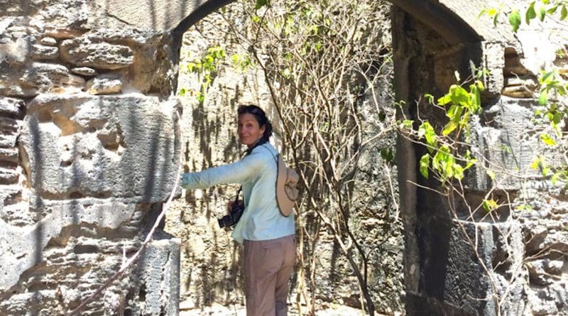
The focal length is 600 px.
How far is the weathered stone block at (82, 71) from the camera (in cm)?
223.6
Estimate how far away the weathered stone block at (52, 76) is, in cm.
220.1
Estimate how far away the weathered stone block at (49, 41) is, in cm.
219.9
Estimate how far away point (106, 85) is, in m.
2.258
